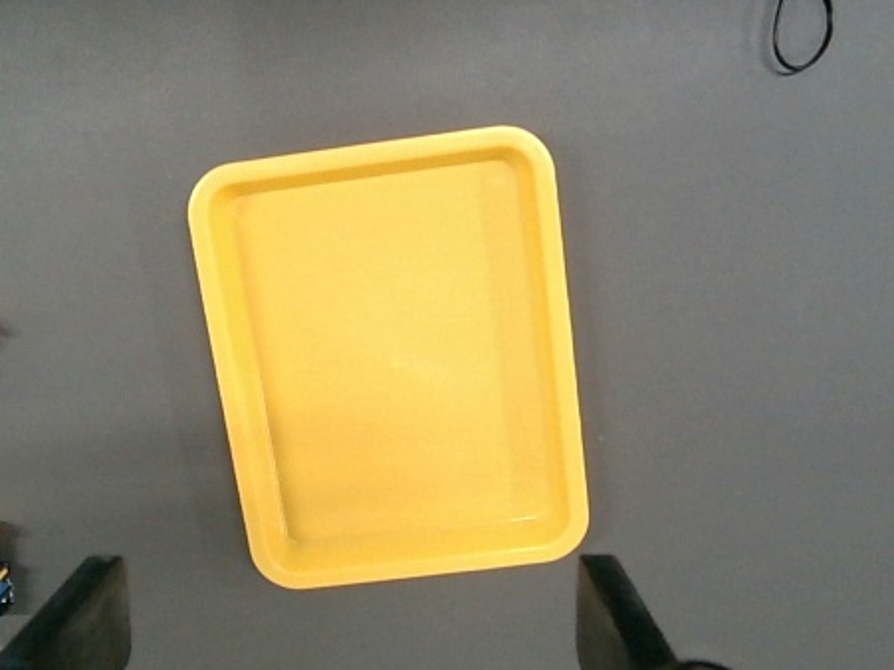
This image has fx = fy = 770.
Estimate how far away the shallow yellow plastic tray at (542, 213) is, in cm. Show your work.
True span ≈ 33.9 cm
Opposite edges: (365, 144), (419, 577)
Span in the image = √((419 - 365)² + (577 - 144)²) = 436 px
Distance from the camera = focal length × true span / span in the image = 770 × 33.9 / 436 = 59.9 cm
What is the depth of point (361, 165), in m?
0.551
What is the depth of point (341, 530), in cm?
62.6
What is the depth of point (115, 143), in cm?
58.0
